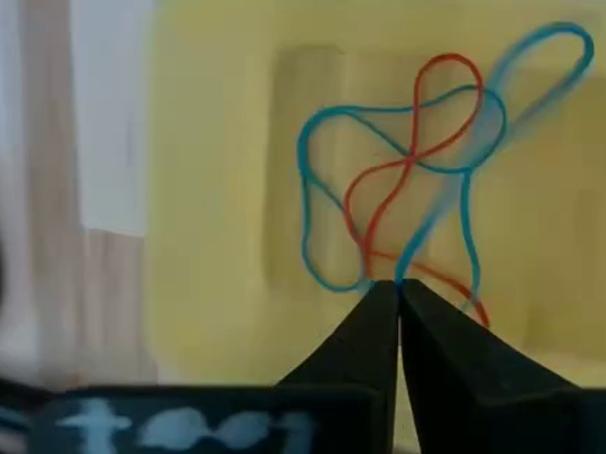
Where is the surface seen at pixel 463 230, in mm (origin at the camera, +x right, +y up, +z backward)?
(65, -1, -178)

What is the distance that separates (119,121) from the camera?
225mm

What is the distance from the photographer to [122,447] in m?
0.038

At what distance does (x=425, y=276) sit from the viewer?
18.8 centimetres

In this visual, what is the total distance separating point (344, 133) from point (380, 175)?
2.3cm

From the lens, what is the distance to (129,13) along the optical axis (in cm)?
20.9

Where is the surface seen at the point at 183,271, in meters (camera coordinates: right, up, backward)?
(-0.058, -0.022, -0.232)

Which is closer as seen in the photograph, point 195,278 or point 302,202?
point 302,202

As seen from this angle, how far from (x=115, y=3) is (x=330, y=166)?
4.76 inches

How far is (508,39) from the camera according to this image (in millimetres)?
156

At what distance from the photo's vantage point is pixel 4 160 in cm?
25.6

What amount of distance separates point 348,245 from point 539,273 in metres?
0.079

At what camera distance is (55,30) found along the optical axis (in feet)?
0.741

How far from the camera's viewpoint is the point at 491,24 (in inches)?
6.19

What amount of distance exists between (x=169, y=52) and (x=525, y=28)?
148 millimetres

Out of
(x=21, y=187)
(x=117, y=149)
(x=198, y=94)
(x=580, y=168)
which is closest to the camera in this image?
(x=580, y=168)

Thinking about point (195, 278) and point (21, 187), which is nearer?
point (195, 278)

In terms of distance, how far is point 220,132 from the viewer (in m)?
0.207

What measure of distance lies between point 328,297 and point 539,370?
0.486ft

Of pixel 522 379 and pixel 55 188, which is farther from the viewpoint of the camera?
pixel 55 188

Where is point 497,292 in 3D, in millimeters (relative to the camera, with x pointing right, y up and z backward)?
(80, -27, -178)

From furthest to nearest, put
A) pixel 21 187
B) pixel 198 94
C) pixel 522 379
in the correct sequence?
1. pixel 21 187
2. pixel 198 94
3. pixel 522 379

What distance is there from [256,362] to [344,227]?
3.34 inches
